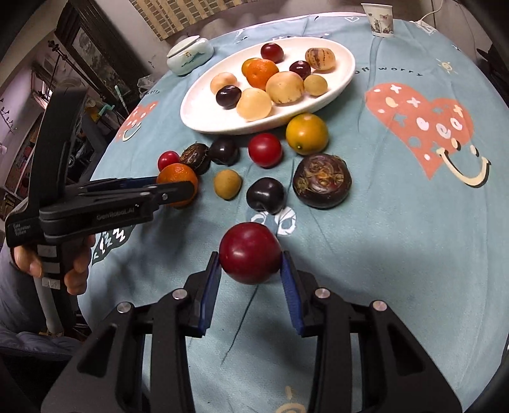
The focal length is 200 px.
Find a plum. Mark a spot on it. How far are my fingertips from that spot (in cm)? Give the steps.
Where the fingertips would meet: at (253, 261), depth ≈ 12.9 cm
Plum: at (250, 253), depth ≈ 10.3 cm
Ahead = object depth − fingertip depth = 10.3 − 12.9 = -2.6 cm
Right of the fingertips ≈ -0.2 cm
Down from the fingertips ≈ -1.2 cm
Straight-line distance = √(ahead² + right² + down²) = √((-2.6)² + (-0.2)² + (-1.2)²) = 2.9 cm
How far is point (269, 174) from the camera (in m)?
0.177
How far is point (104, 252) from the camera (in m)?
0.236
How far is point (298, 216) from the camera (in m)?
0.152
